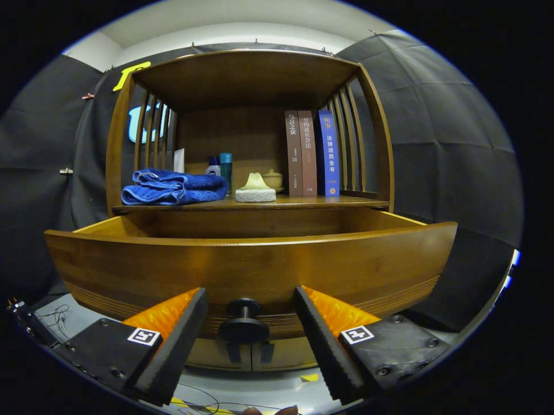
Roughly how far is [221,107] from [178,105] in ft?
0.520

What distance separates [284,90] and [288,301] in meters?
0.615

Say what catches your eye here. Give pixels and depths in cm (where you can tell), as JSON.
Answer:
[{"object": "pulled-out wooden drawer", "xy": [248, 268], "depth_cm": 13.6}, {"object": "dark knob", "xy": [243, 324]}, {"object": "folded blue towel", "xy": [173, 187], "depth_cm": 30.8}, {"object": "countertop", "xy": [317, 202], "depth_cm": 33.1}]

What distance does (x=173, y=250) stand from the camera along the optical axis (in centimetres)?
12.6

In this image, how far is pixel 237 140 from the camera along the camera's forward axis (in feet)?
2.018

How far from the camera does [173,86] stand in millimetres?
367

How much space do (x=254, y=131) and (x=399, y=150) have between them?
718 mm

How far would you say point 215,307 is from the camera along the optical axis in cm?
13.5

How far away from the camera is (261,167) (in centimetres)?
63.4

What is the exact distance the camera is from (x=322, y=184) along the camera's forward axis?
1.617 ft

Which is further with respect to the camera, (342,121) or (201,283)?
(342,121)

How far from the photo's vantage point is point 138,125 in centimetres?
33.9

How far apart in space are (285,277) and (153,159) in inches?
20.54

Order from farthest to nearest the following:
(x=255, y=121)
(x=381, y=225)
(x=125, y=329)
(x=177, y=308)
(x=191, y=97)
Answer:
(x=255, y=121)
(x=191, y=97)
(x=381, y=225)
(x=177, y=308)
(x=125, y=329)

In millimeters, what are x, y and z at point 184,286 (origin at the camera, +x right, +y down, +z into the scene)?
(-75, 75, 129)

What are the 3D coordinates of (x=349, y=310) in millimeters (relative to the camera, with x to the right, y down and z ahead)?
(48, 73, 95)

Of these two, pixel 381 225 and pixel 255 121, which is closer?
pixel 381 225

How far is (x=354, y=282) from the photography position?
0.500 feet
